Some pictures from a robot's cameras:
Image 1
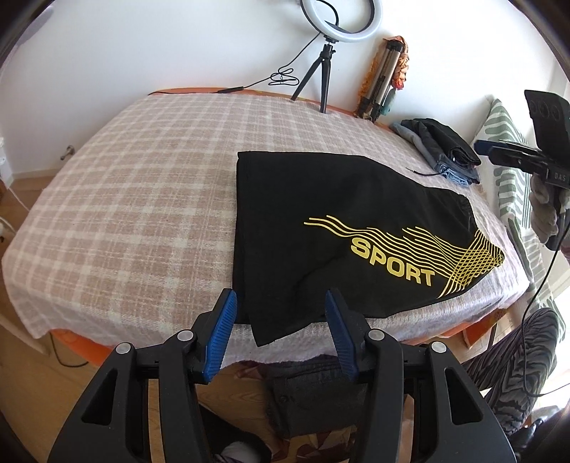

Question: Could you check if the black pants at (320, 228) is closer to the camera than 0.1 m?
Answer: No.

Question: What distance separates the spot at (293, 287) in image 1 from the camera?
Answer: 0.171 m.

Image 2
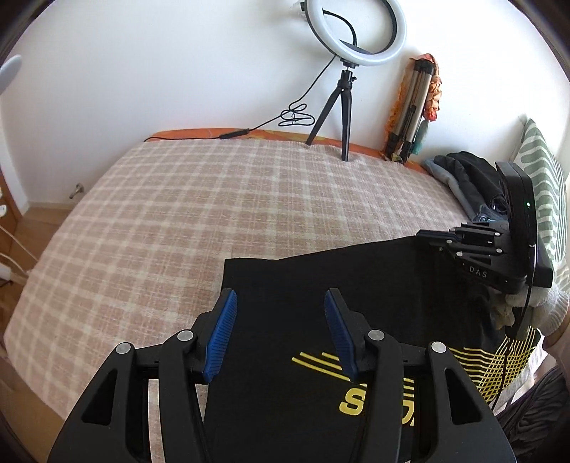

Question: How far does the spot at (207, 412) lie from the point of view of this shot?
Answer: 0.117 m.

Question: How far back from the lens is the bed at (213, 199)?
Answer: 0.297 m.

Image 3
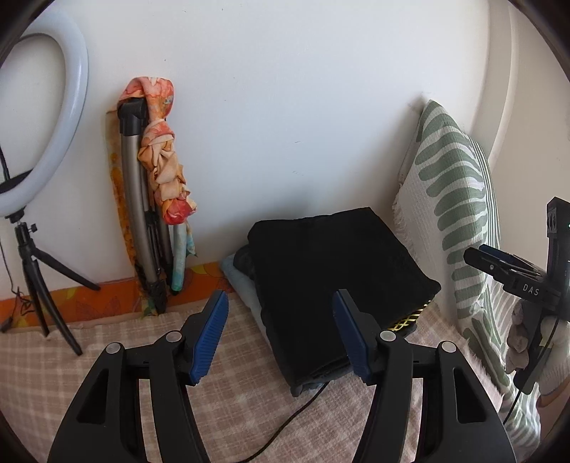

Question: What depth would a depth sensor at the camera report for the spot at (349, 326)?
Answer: 0.087 m.

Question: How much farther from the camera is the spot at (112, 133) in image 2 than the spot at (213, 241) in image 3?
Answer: 0.112 m.

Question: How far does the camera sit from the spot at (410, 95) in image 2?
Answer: 0.388 m.

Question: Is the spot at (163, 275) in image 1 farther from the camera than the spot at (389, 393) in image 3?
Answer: Yes.

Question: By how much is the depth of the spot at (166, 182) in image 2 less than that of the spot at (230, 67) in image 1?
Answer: 0.167 m.

